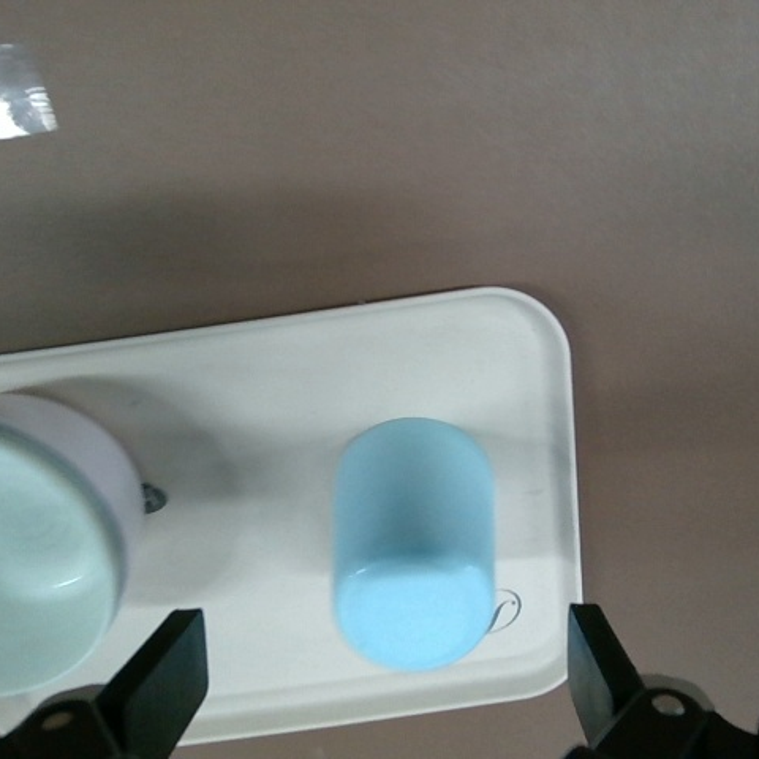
am i left of the wider white bowl @ 7,563
=> no
Teleop check — nudging the hand 5cm forward, would it still be short of the wider white bowl @ 7,563?
=> yes
Under 2cm from my fingertips to the pale sky-blue tumbler @ 411,541?
=> no
